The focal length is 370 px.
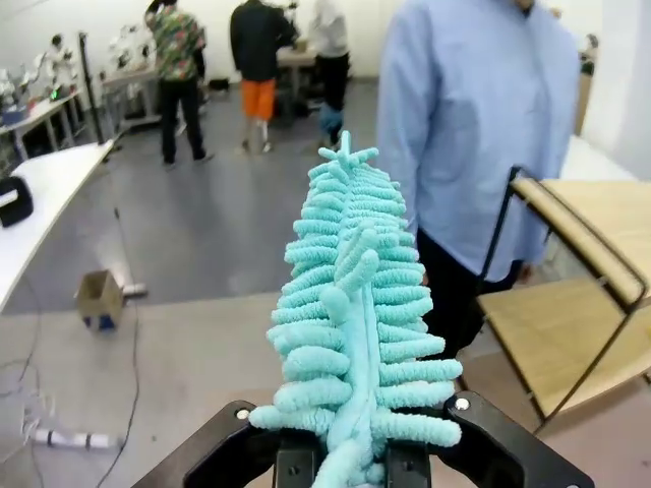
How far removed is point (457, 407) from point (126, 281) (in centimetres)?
227.4

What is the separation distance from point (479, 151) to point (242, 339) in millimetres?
1403

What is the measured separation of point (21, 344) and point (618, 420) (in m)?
2.500

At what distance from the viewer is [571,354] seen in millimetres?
386

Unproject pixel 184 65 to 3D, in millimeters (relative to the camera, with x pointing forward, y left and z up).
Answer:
(2658, 1179, 1531)

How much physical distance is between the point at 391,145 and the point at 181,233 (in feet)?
6.680

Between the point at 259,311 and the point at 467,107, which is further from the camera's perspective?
the point at 259,311

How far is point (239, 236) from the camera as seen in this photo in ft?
7.731

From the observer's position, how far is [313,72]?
468.1cm

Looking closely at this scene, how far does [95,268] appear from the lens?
6.816ft

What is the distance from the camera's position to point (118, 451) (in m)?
1.167

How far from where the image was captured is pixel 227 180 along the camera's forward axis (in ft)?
9.792

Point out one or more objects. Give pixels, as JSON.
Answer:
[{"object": "turquoise fluffy duster", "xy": [351, 305]}]

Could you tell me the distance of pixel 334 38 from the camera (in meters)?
2.701

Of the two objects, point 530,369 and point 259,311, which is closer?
point 530,369

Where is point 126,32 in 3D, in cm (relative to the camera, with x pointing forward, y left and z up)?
(369.8, 258.8, 282.0)

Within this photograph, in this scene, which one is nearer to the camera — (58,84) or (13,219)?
(13,219)

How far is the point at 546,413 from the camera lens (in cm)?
32.6
